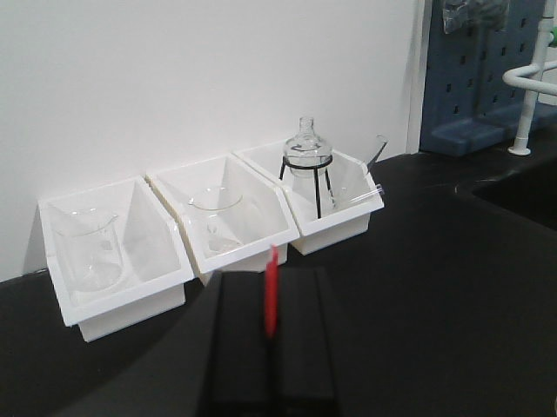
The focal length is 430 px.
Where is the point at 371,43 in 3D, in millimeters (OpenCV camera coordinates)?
(203, -287, 845)

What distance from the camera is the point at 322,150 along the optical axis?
67.0cm

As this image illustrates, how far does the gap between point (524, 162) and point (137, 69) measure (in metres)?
0.797

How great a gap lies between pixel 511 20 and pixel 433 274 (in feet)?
2.295

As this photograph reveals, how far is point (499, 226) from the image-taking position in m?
0.707

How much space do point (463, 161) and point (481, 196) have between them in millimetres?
161

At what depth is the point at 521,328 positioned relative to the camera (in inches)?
20.01

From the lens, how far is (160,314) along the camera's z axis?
0.565m

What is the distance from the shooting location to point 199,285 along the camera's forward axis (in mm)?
612

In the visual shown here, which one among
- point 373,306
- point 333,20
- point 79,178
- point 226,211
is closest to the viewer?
point 373,306

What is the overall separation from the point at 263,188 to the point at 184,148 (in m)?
0.168

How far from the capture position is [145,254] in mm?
668

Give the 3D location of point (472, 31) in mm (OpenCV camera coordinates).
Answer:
(438, -340, 926)

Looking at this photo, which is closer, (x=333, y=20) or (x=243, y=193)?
(x=243, y=193)

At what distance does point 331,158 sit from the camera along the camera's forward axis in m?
0.677

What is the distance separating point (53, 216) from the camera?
61.4 cm

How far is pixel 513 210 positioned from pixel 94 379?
70.6 centimetres

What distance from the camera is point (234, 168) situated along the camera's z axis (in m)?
0.738

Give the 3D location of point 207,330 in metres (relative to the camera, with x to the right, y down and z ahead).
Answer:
(-0.012, 0.028, 0.087)

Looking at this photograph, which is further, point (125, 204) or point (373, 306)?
point (125, 204)

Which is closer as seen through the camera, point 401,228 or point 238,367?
point 238,367

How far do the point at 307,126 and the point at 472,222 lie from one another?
1.061ft

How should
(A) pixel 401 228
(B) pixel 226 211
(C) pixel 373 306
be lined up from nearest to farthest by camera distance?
1. (C) pixel 373 306
2. (B) pixel 226 211
3. (A) pixel 401 228
